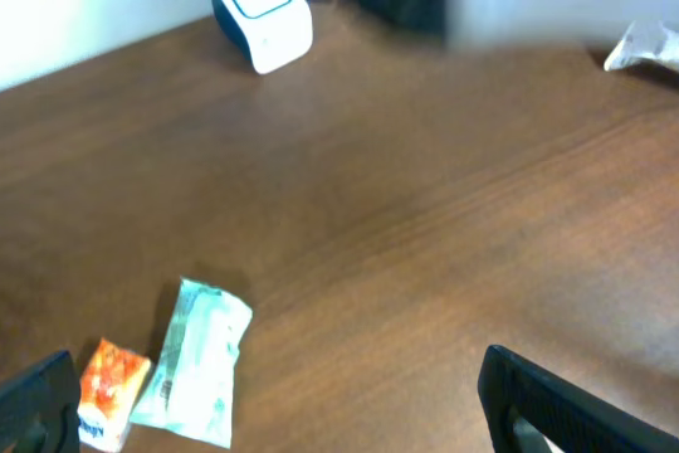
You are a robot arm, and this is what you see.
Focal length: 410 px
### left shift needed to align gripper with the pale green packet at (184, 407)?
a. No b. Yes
b

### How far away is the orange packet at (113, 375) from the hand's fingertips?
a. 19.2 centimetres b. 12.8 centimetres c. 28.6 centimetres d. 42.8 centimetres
c

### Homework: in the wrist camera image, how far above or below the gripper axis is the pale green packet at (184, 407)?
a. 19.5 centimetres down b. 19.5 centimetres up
a

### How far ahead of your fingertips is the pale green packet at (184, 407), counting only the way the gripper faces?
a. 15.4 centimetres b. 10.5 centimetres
a

